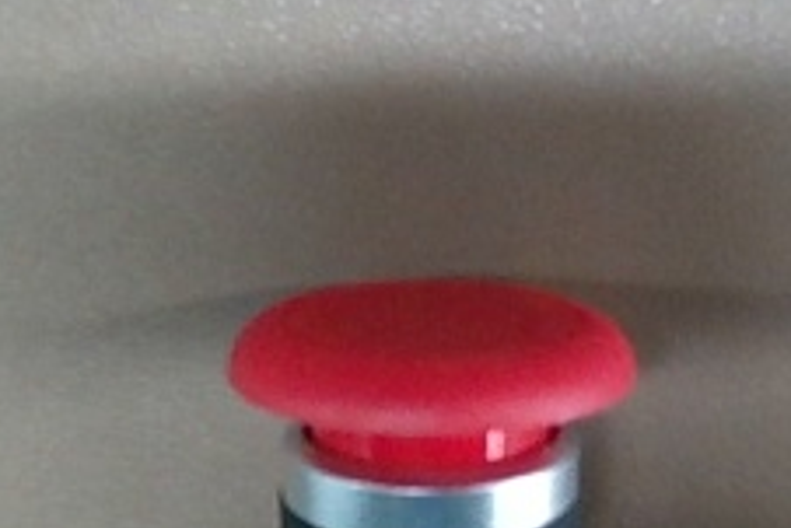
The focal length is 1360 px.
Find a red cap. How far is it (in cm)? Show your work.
Pixel: (421, 379)
Opposite edges: (232, 382), (631, 382)
Size in pixels = 631 - 232 = 399 px
Actual size ≈ 3.9 cm
Depth = focal length × actual size / size in pixels = 1360 × 3.9 / 399 = 13.3 cm
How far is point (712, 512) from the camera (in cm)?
15.2
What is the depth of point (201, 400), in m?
0.153
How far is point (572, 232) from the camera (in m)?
0.148
